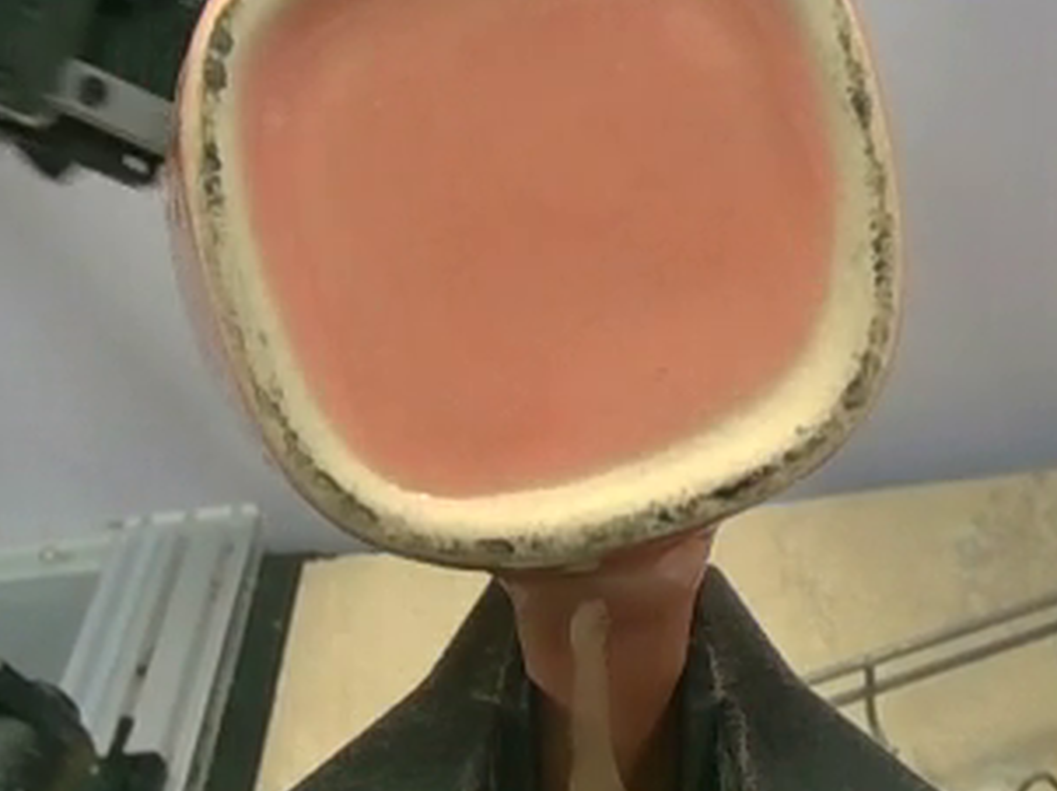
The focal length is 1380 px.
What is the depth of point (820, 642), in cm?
72.3
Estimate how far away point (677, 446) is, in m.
0.091
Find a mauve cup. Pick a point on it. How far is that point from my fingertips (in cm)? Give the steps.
Where the fingertips would meet: at (611, 588), depth: about 15.0 cm
Mauve cup: at (540, 215), depth: about 8.8 cm
Ahead = object depth - fingertip depth = 8.8 - 15.0 = -6.2 cm
Right of the fingertips: about -0.4 cm
Down from the fingertips: about -3.0 cm
Straight-line distance = sqrt(ahead^2 + right^2 + down^2) = sqrt((-6.2)^2 + (-0.4)^2 + (-3.0)^2) = 6.9 cm
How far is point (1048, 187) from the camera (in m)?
0.740
